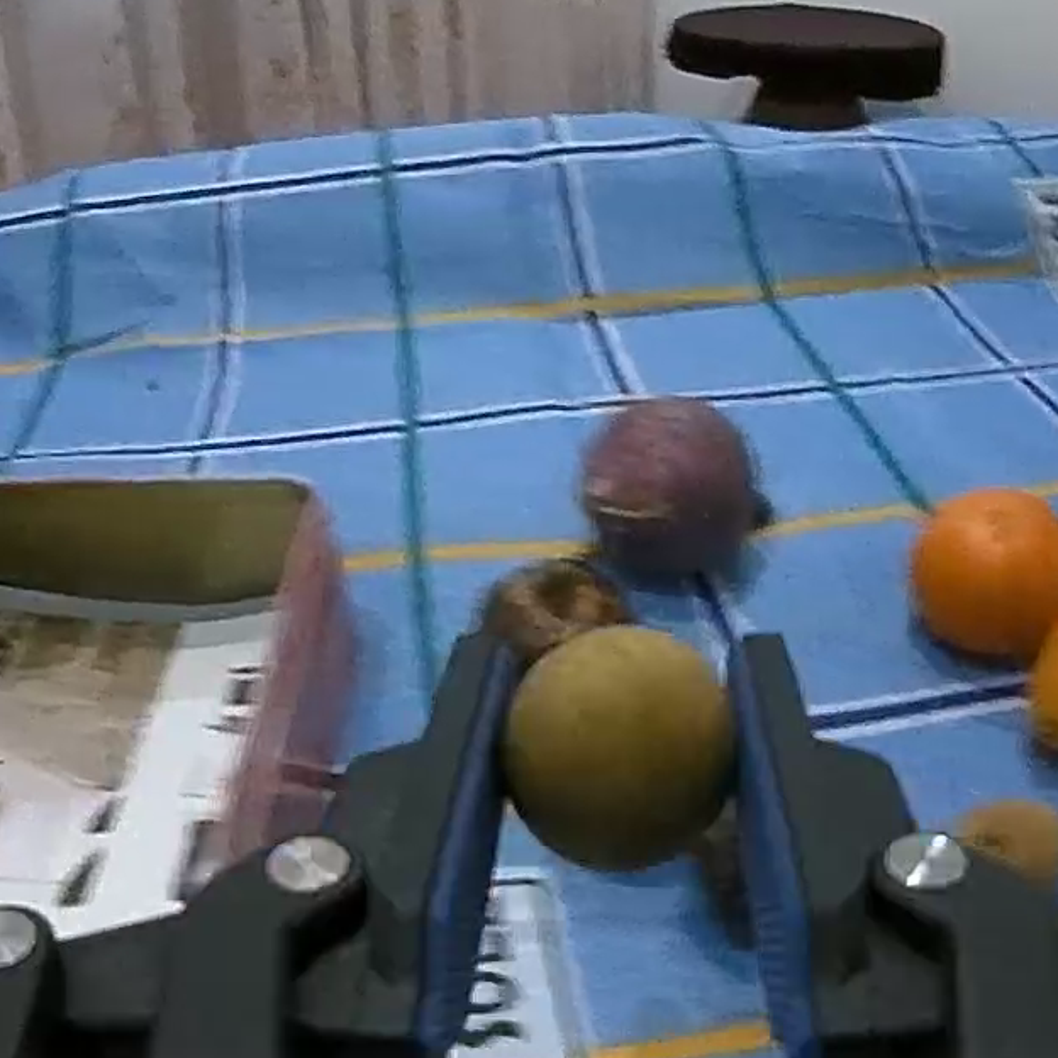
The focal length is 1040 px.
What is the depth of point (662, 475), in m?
0.270
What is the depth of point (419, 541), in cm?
30.2
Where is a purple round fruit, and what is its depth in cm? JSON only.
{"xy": [667, 482], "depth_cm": 26.9}
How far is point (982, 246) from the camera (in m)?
0.458
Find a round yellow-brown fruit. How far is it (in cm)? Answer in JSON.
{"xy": [618, 745], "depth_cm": 10.1}
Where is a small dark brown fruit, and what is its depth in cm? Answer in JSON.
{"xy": [558, 601], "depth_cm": 25.2}
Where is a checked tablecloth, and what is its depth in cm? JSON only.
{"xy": [343, 333], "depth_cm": 41.8}
